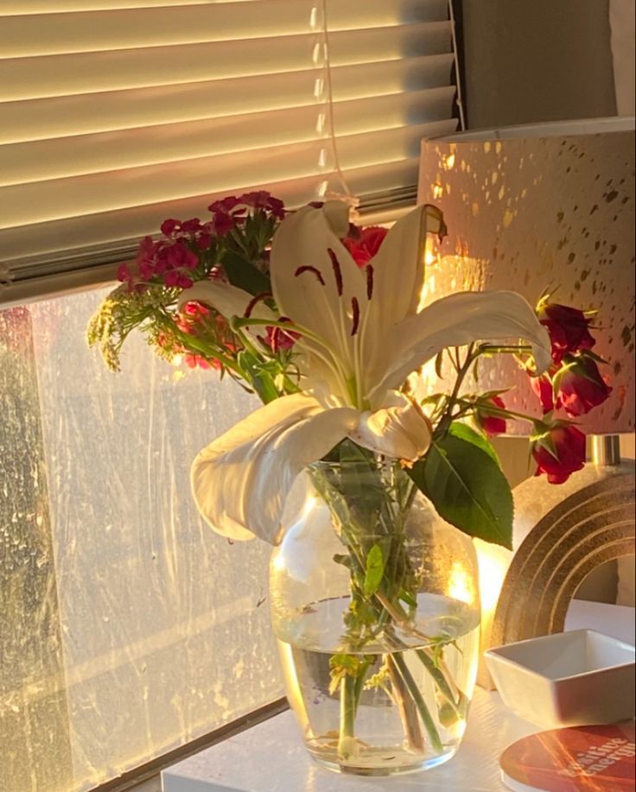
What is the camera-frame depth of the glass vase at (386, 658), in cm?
103.7
